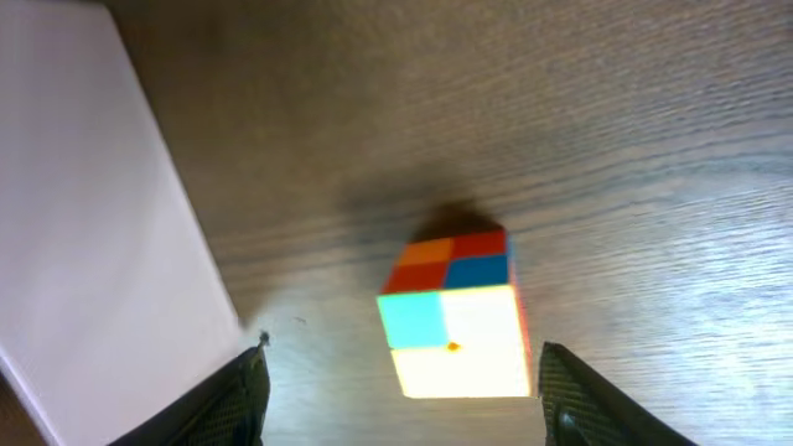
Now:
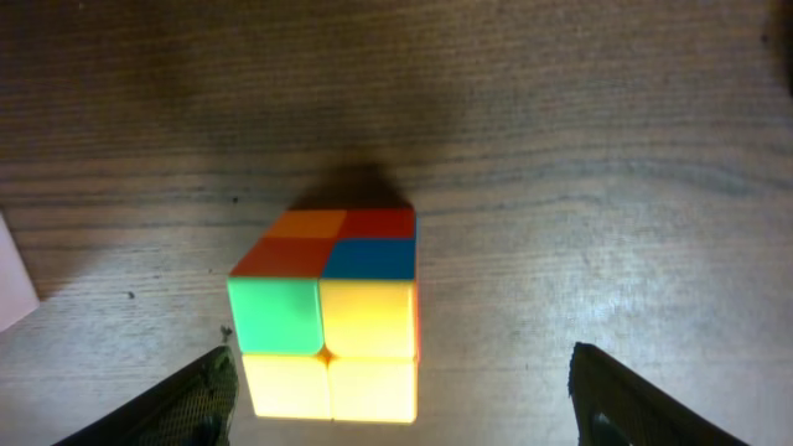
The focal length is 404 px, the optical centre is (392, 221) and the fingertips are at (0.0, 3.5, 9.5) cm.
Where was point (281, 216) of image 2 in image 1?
[405, 248]
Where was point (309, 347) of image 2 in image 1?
[438, 341]
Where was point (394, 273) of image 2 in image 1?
[494, 280]
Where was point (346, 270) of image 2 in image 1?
[458, 282]
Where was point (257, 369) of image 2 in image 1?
[404, 361]
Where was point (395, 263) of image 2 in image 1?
[494, 273]
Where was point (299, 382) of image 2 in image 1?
[435, 368]
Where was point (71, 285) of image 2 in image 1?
[261, 317]
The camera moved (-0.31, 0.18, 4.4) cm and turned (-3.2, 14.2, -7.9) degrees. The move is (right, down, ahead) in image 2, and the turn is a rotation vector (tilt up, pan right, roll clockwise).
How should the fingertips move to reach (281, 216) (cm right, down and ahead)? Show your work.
Same point in image 1: (405, 248)
Lens distortion: small
Corrected for the turn = (405, 248) rotated by (3.2, -14.2, 7.9) degrees = (301, 220)
Disparity in x = 301 - 281 = 20 px
Pixels from centre = 301 - 392 = -91 px
Depth = (focal length · move right - pixels from centre · move ahead) / disparity = (404 · (-0.31) - (-91) · 4.4) / 20 = (-125.24 - (-400.4)) / 20 = 275.16 / 20 = 13.8 cm
Right of the camera = (x - centre x) · depth / focal length = (281 - 392) · 13.8 / 404 = -3.8 cm
Down from the camera = (y - centre y) · depth / focal length = (216 - 221) · 13.8 / 404 = -0.2 cm
Offset = (right, down, depth) - fingertips = (-3.8, -0.2, 13.8) - (0.0, 3.5, 9.5) = (-3.8, -3.7, 4.3) cm
If I closed now, would that point be between the fingertips? no
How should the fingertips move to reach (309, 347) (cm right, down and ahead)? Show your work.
Same point in image 1: (438, 341)
Lens distortion: small
Corrected for the turn = (438, 341) rotated by (3.2, -14.2, 7.9) degrees = (322, 316)
Disparity in y = 316 - 347 = -31 px
Pixels from centre = 316 - 221 = 95 px
Depth = (focal length · move down - pixels from centre · move ahead) / disparity = (404 · 0.18 - 95 · 4.4) / (-31) = (72.72 - 418) / (-31) = -345.28 / (-31) = 11.1 cm
Right of the camera = (x - centre x) · depth / focal length = (309 - 392) · 11.1 / 404 = -2.3 cm
Down from the camera = (y - centre y) · depth / focal length = (347 - 221) · 11.1 / 404 = 3.5 cm
Offset = (right, down, depth) - fingertips = (-2.3, 3.5, 11.1) - (0.0, 3.5, 9.5) = (-2.3, 0.0, 1.6) cm
If I closed now, would that point be between the fingertips? maybe
